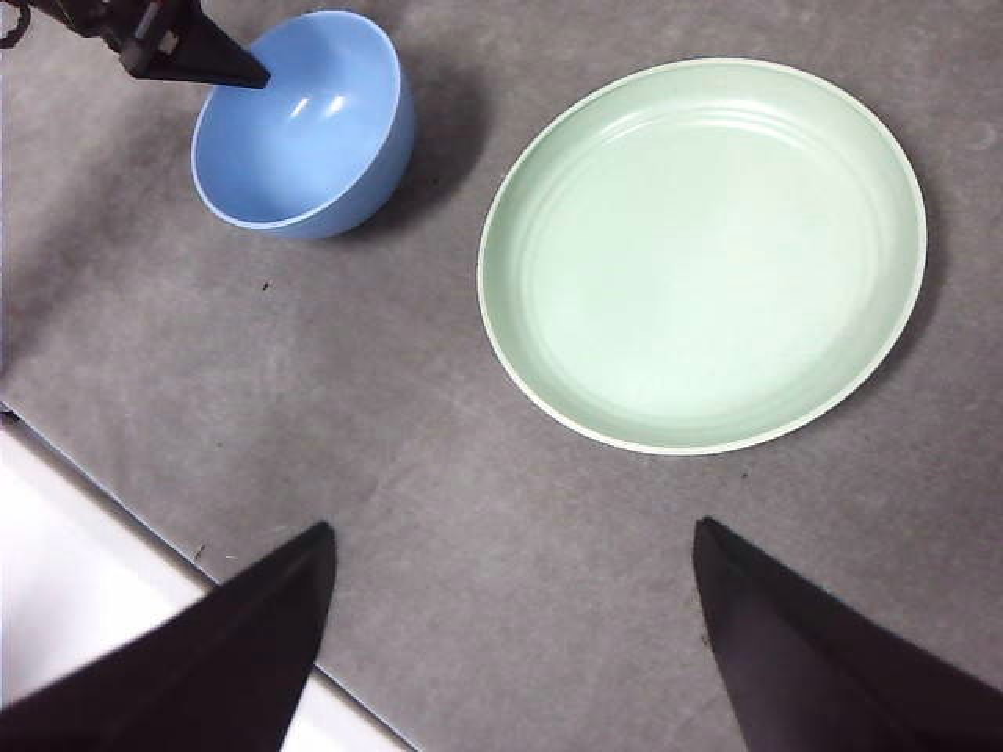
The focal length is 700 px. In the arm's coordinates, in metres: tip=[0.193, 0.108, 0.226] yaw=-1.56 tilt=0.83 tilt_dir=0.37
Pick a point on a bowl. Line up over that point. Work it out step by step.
Bowl: at (298, 157)
Going straight down, the gripper lands at: (685, 621)
Error right in the image ≈ -0.210 m
Error up in the image ≈ 0.274 m
Image right, in the arm's axes = (cos(yaw), sin(yaw)) = (cos(-1.56), sin(-1.56)) = (0.011, -1.000)
Image up, in the arm's axes = (-sin(yaw), cos(yaw)) = (1.000, 0.011)
Move = error right × image right + error up × image up = -0.210 × (0.011, -1.000) + 0.274 × (1.000, 0.011) = (0.272, 0.213) m
Target = tip + move = (0.193, 0.108) + (0.272, 0.213) = (0.465, 0.321) m
Length of the move = √(0.272² + 0.213²) = 0.345 m
Lined up before moving (within 0.02 m)? 0.345 ≥ 0.02, so no
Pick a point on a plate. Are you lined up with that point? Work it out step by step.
Plate: at (701, 259)
Going straight down, the gripper lands at: (685, 621)
Error right in the image ≈ 0.024 m
Error up in the image ≈ 0.167 m
Image right, in the arm's axes = (cos(yaw), sin(yaw)) = (cos(-1.56), sin(-1.56)) = (0.011, -1.000)
Image up, in the arm's axes = (-sin(yaw), cos(yaw)) = (1.000, 0.011)
Move = error right × image right + error up × image up = 0.024 × (0.011, -1.000) + 0.167 × (1.000, 0.011) = (0.167, -0.022) m
Target = tip + move = (0.193, 0.108) + (0.167, -0.022) = (0.360, 0.086) m
Length of the move = √(0.167² + (-0.022)²) = 0.168 m
Lined up (within 0.02 m)? 0.168 ≥ 0.02, so no
